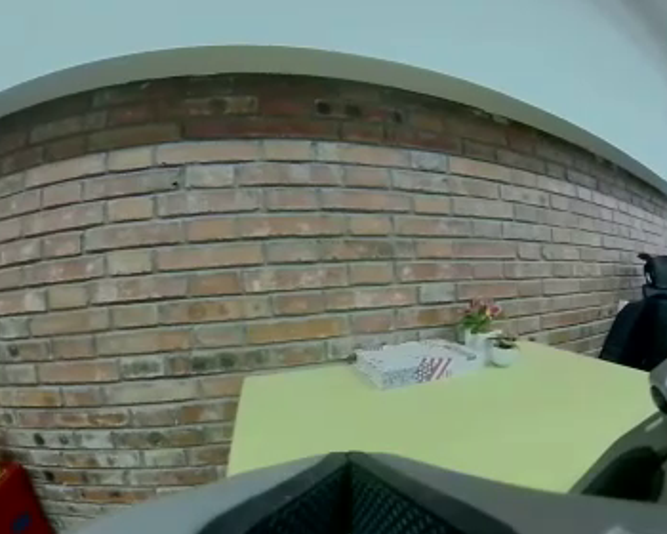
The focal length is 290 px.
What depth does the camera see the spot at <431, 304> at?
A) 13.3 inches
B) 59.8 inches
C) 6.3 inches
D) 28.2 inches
D
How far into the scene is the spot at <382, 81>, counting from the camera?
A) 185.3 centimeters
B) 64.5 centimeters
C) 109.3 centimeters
B
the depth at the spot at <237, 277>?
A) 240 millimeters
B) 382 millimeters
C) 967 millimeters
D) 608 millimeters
D
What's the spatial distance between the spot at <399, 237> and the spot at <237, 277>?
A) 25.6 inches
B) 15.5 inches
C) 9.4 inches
B
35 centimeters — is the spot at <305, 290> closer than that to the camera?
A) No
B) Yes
A
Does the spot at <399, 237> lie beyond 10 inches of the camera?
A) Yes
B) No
A
